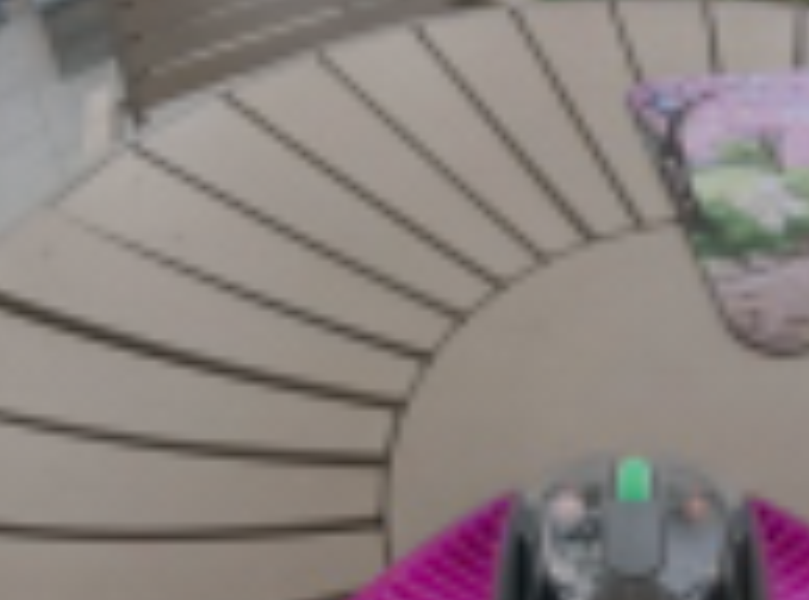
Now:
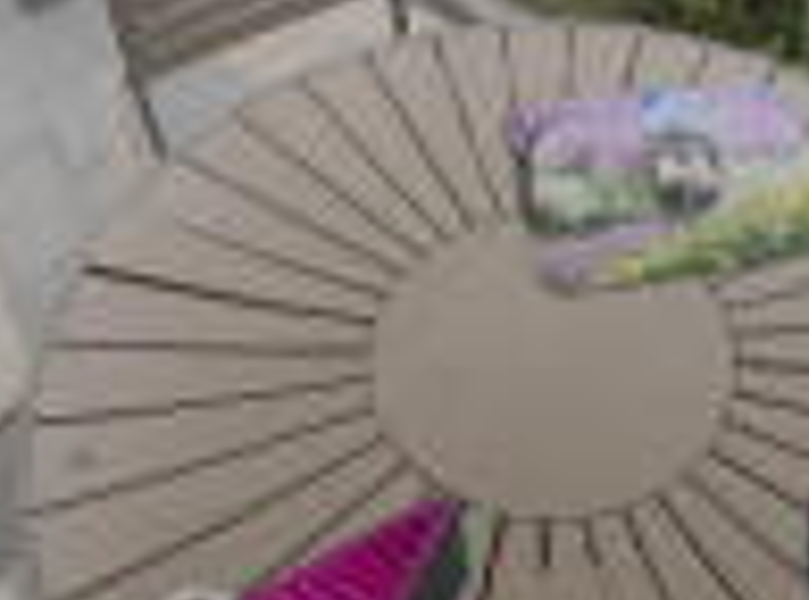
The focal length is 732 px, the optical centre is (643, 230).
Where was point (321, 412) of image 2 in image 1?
[293, 581]
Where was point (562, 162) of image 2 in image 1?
[731, 150]
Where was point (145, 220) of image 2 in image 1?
[67, 228]
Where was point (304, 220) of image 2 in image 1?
[301, 231]
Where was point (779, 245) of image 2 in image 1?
out of view
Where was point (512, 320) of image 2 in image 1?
[688, 403]
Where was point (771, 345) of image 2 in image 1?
out of view
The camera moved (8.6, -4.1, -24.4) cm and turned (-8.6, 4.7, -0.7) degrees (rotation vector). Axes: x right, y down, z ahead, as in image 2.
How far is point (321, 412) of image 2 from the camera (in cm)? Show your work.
Same point in image 1: (293, 581)
Lens distortion: too large to triangulate
Depth ~ 43.8 cm
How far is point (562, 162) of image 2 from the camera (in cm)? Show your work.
Same point in image 1: (731, 150)
Lens distortion: small
Without the rotation = (731, 150) rotated by (8.6, -4.7, 0.7) degrees = (674, 38)
Shift in y = 38 - 162 = -124 px
Pixels from centre = 38 - 230 = -192 px
Depth = (focal length * move down - pixels from centre * move ahead) / shift = (732 * (-4.1) - (-192) * (-24.4)) / (-124) = (-3001.2 - 4684.8) / (-124) = -7686 / (-124) = 62.0 cm
